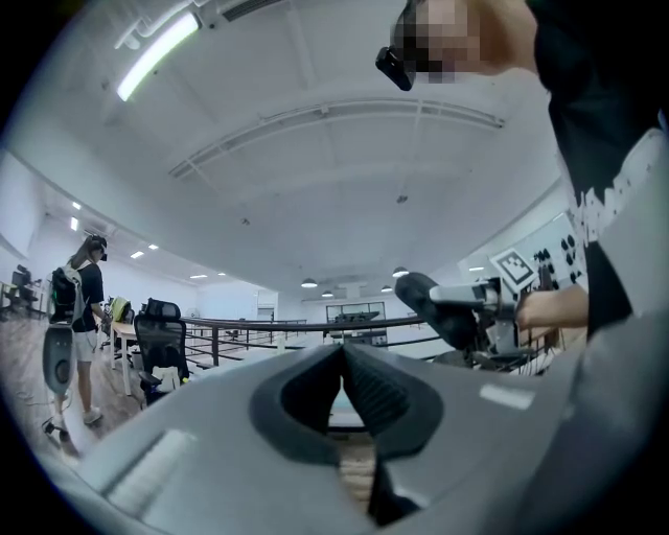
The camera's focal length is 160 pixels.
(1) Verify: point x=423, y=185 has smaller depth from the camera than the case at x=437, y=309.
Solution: No.
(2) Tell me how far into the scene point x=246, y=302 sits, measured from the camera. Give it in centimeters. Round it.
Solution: Around 654 cm.
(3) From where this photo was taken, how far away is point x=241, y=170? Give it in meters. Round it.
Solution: Around 2.45 m.
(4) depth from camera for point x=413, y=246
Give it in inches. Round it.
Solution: Around 227 in.
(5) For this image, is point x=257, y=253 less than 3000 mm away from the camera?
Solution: No.
